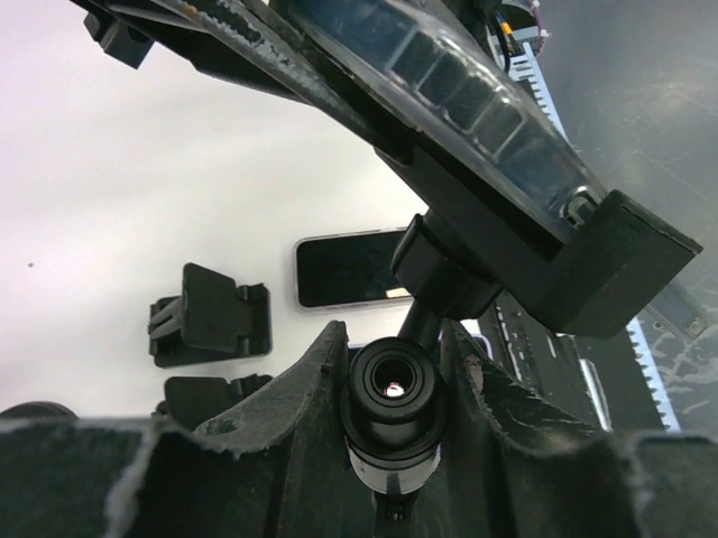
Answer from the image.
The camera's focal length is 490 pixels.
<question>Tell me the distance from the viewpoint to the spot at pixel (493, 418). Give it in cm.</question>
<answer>That's 7 centimetres.</answer>
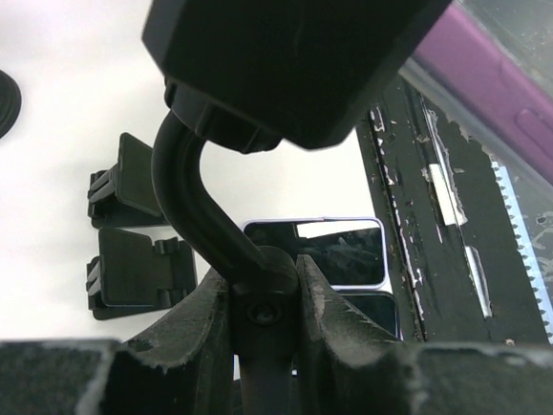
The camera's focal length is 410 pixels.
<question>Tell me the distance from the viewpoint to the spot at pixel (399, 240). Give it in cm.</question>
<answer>That's 44 centimetres.</answer>
